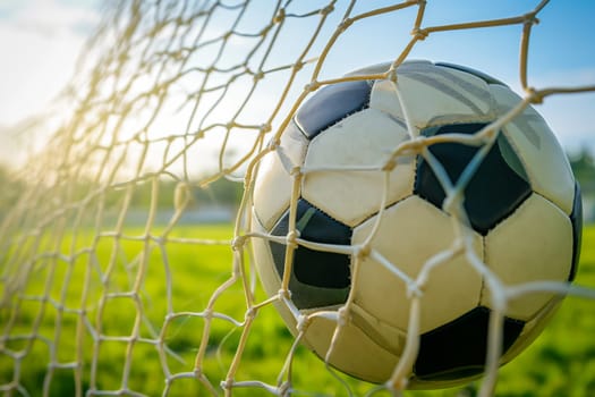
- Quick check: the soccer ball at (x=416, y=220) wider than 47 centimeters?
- No
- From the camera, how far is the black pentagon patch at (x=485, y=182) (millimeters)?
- 564 millimeters
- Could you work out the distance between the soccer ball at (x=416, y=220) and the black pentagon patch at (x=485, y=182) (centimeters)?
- 5.0 centimeters
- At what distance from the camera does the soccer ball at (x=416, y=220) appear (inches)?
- 22.0 inches
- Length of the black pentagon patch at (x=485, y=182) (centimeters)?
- 7.7 centimeters
